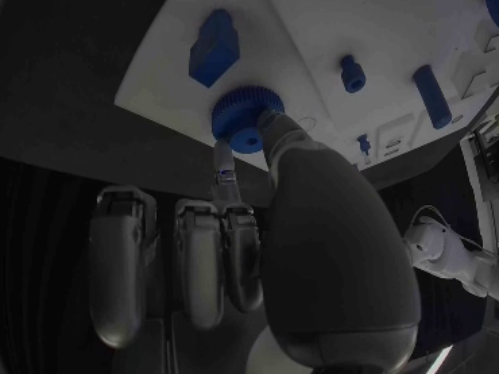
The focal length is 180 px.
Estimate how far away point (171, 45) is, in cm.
8.0
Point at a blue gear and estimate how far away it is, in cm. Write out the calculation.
Pixel: (235, 115)
Edge pixels: (229, 141), (262, 87)
Size in pixels = √((262 - 229)² + (141 - 87)²) = 63 px
True size ≈ 4.4 cm
Depth = focal length × true size / size in pixels = 180 × 4.4 / 63 = 12.6 cm
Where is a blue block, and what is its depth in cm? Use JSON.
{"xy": [215, 49], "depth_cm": 6.3}
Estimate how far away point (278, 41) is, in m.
0.09
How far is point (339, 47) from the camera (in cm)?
8.3
